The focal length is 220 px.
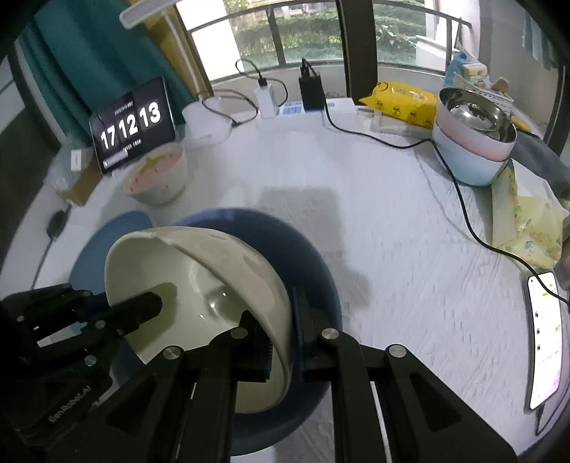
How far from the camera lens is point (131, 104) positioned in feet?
1.182

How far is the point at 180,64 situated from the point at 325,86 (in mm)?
1532

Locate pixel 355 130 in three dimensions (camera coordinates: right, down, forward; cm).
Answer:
(12.4, -17.1, 32.7)

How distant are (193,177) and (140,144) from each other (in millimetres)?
227

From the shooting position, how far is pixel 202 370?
0.057m

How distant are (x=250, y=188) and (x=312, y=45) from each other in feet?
6.029

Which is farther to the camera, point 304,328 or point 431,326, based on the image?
point 431,326

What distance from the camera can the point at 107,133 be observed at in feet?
1.239

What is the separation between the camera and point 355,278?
0.192 meters

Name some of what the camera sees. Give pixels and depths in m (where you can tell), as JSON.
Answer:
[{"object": "white bowl", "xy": [200, 281], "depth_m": 0.155}, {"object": "blue bowl", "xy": [303, 256]}, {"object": "phone", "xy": [543, 338]}, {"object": "yellow packet", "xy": [403, 100], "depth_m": 0.266}, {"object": "steel bowl", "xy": [474, 142]}, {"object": "black cable", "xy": [461, 199]}]

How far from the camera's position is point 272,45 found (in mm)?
1346

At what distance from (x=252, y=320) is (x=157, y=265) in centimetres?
8.1

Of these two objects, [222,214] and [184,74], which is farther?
[184,74]

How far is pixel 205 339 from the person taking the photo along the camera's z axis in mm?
146

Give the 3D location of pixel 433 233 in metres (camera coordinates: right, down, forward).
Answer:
(0.162, 0.001, 0.195)

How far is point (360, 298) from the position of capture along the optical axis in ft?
0.589

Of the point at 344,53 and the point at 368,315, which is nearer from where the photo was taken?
the point at 368,315

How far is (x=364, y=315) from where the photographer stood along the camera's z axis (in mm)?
170
